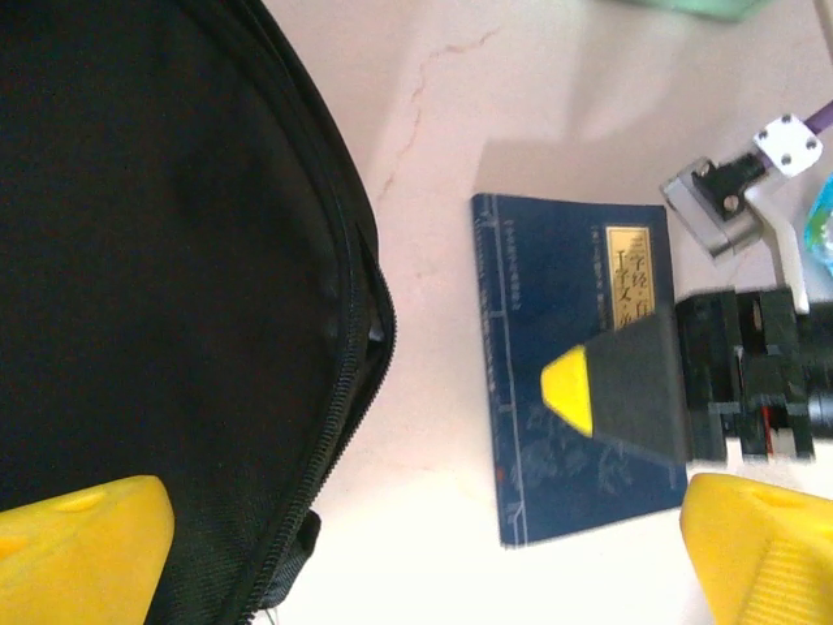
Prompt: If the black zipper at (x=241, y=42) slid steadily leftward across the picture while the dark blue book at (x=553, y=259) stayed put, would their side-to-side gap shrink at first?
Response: no

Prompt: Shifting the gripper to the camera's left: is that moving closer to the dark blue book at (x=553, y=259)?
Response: no

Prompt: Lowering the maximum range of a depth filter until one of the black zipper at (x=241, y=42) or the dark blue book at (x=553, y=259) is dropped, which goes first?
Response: the dark blue book

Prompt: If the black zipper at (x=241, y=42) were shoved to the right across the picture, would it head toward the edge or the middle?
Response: the middle

